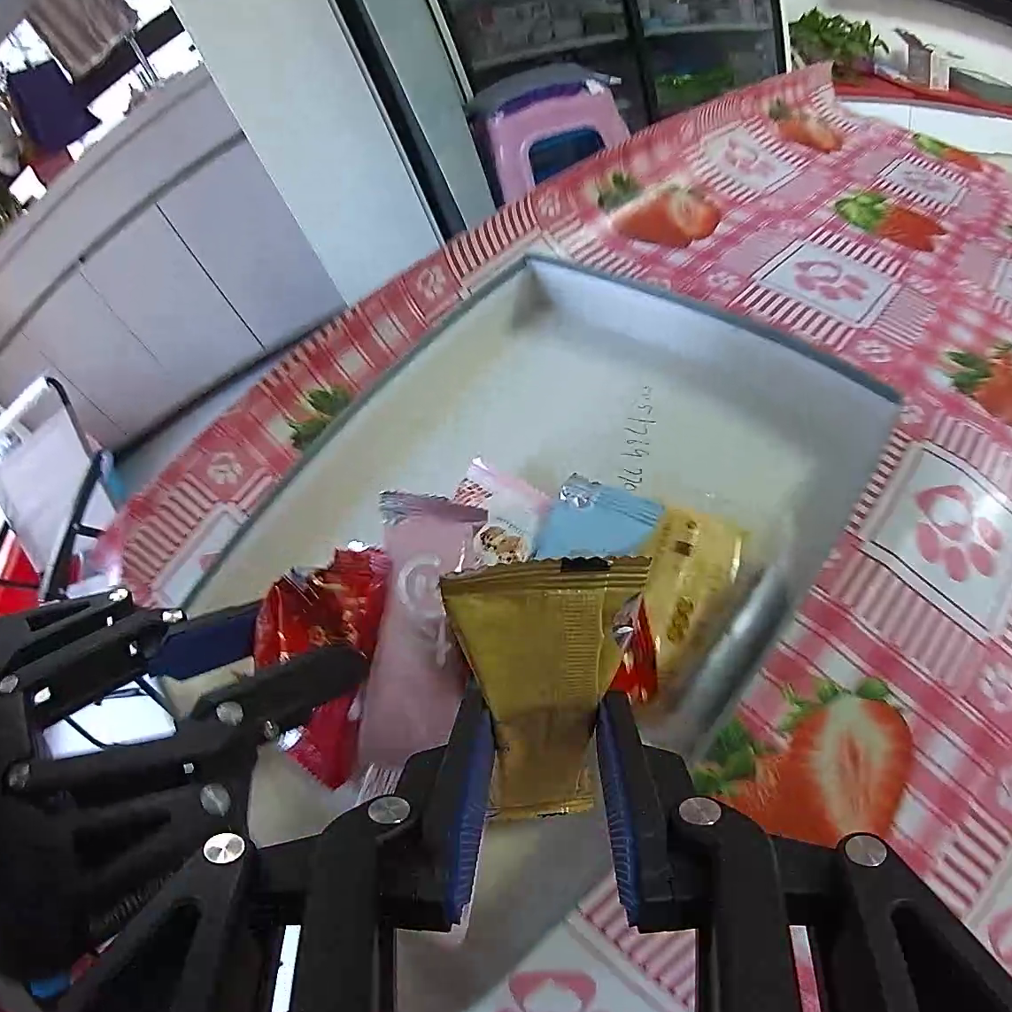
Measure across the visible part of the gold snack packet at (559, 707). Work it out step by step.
Physical size ≈ 5.8 cm
Edges: (542, 560), (572, 811)
Apparent size = sqrt((572 - 542)^2 + (811 - 560)^2) = 253 px
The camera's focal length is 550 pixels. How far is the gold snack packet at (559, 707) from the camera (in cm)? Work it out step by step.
Distance from the camera = focal length * physical size / apparent size = 550 * 5.8 / 253 = 12.6 cm
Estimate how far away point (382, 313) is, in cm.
25.9
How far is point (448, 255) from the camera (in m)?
0.263
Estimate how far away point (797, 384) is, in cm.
20.7
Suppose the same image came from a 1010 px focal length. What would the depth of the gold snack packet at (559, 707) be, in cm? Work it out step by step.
Distance from the camera = focal length * physical size / apparent size = 1010 * 5.8 / 253 = 23.2 cm
